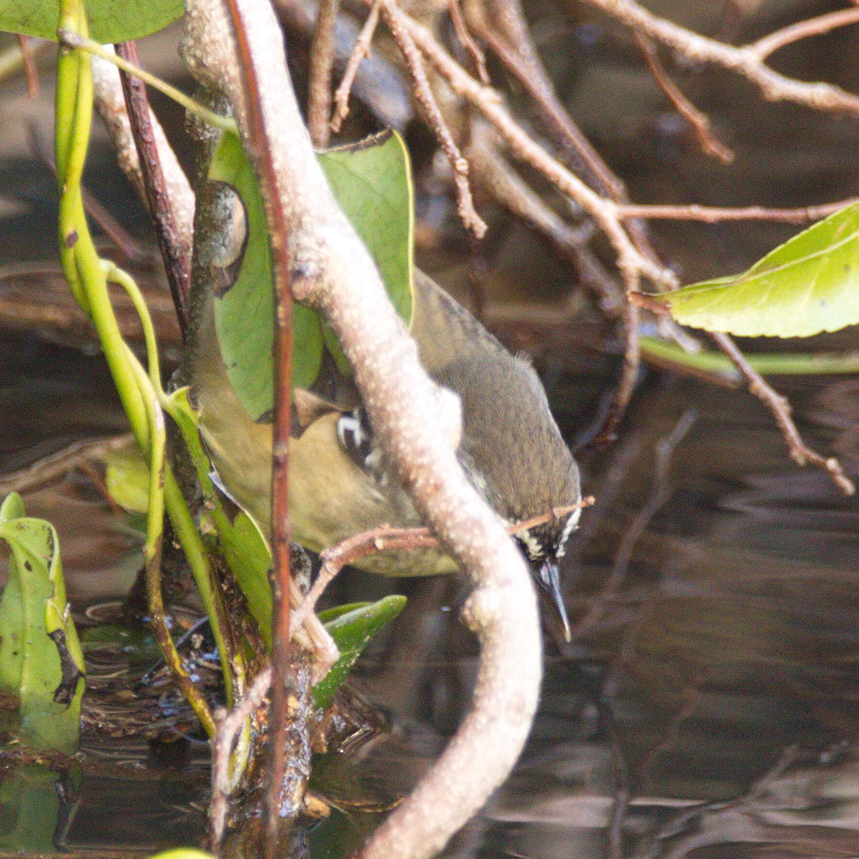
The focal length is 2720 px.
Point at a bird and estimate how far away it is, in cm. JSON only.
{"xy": [358, 460], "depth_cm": 42.9}
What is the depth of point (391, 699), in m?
0.445
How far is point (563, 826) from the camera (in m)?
0.415
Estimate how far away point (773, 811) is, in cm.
42.1
